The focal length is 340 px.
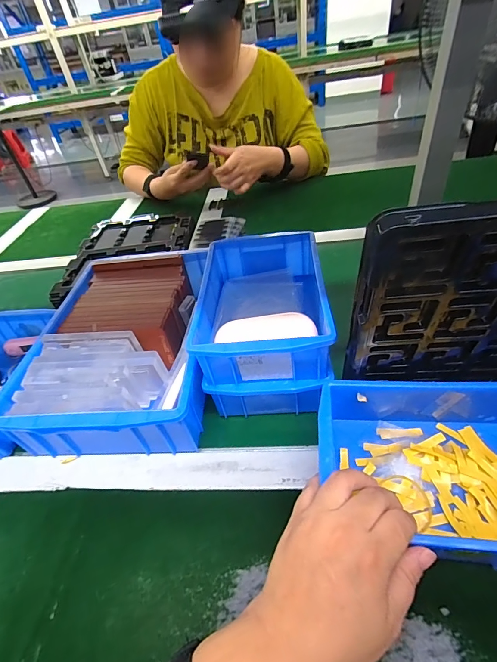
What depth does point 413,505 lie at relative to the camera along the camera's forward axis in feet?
0.944

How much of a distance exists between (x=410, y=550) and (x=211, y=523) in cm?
16.6

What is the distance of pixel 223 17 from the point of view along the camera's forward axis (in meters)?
0.634

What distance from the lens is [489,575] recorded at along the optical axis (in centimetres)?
25.4

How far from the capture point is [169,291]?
0.456 metres

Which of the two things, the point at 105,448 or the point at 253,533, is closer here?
the point at 253,533

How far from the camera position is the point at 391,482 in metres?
0.296

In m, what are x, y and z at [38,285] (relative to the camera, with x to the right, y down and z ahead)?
(-0.406, -0.088, 0.663)

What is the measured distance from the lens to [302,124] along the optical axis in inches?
32.27

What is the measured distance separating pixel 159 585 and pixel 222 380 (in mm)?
175

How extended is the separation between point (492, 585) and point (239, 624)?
0.190m

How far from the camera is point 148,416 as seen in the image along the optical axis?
303 mm

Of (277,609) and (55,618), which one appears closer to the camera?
(277,609)

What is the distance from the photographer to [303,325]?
343mm

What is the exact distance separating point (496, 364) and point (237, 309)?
26.3 centimetres

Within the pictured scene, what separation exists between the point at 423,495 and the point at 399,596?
0.103 meters

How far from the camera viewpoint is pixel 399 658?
0.229 meters

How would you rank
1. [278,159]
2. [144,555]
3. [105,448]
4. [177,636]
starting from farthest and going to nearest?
[278,159] > [105,448] > [144,555] > [177,636]

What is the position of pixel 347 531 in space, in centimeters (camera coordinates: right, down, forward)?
(6.1, 12.4, 21.1)

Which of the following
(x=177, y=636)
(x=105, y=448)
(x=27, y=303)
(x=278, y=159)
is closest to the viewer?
(x=177, y=636)

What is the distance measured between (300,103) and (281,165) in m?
0.178

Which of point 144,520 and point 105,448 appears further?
point 105,448

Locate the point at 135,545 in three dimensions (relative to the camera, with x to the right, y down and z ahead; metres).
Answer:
(-0.100, 0.189, 0.301)
